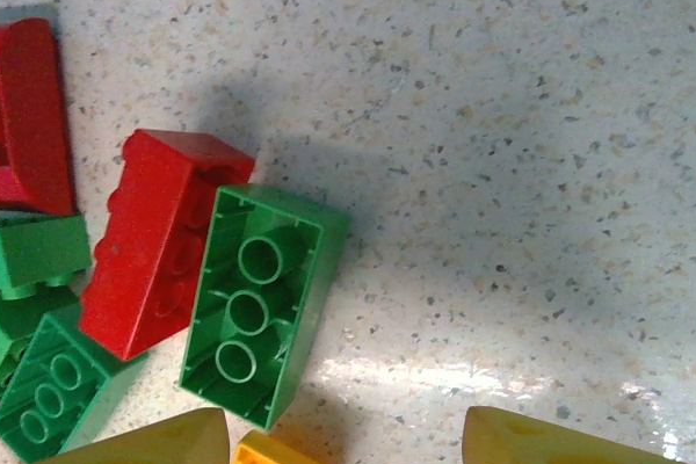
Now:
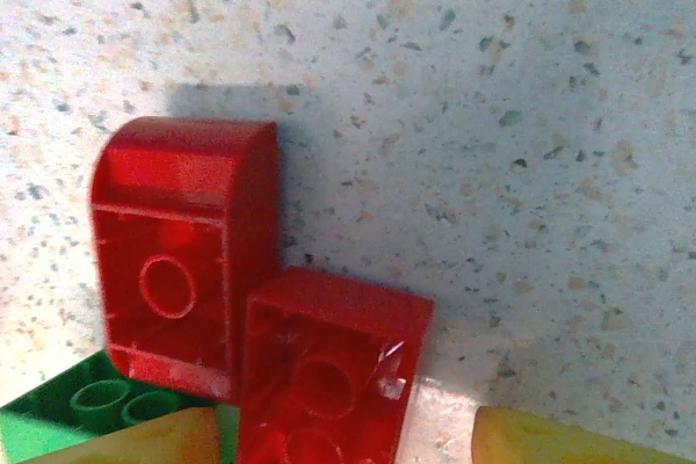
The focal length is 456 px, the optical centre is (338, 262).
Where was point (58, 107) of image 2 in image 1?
out of view
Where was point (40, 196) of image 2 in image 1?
out of view
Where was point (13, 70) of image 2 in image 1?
out of view
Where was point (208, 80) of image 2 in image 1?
[12, 3]
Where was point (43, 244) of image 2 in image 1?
out of view
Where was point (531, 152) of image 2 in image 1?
[179, 14]
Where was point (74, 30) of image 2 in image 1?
out of view
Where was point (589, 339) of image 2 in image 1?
[231, 127]
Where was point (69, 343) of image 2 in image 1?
out of view
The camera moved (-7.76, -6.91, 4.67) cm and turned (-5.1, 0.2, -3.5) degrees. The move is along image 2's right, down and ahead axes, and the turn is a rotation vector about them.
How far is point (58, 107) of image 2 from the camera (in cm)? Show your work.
In image 1: out of view, so can't triangulate
Depth ≈ 11.3 cm
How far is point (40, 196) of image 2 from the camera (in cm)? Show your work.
In image 1: out of view, so can't triangulate
Depth ≈ 12.3 cm
